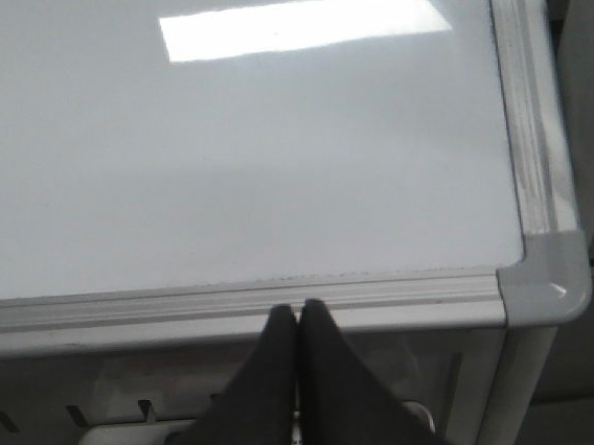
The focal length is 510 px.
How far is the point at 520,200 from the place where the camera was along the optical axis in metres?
0.202

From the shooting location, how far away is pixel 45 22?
0.203m

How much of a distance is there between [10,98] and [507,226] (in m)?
0.200

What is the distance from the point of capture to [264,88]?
0.204 m

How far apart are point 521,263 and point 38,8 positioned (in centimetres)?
21.6

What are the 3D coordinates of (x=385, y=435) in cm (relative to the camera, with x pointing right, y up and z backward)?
(1.1, -2.7, -6.7)

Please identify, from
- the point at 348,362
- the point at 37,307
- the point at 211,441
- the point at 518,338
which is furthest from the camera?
the point at 518,338

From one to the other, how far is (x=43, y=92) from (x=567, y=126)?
0.689ft

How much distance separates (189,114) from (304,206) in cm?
5.8

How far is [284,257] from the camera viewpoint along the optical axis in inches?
7.78

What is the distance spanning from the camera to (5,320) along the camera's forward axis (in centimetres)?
19.7

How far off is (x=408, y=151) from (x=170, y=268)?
103mm

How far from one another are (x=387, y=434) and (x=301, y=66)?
16.6cm

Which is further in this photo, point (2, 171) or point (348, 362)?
point (2, 171)

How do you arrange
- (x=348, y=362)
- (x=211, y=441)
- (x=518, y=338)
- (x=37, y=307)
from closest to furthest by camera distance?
1. (x=211, y=441)
2. (x=348, y=362)
3. (x=37, y=307)
4. (x=518, y=338)

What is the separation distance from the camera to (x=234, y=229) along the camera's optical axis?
198 mm

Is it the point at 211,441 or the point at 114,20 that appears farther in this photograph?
the point at 114,20

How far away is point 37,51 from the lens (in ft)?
0.663

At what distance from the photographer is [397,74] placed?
20.7 centimetres

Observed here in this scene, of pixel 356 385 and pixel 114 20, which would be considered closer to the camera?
pixel 356 385

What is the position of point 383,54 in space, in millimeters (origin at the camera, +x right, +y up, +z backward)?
(35, 69, -208)

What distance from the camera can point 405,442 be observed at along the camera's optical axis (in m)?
0.065

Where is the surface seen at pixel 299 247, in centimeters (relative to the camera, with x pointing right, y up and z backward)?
(0.1, -0.9, -19.8)
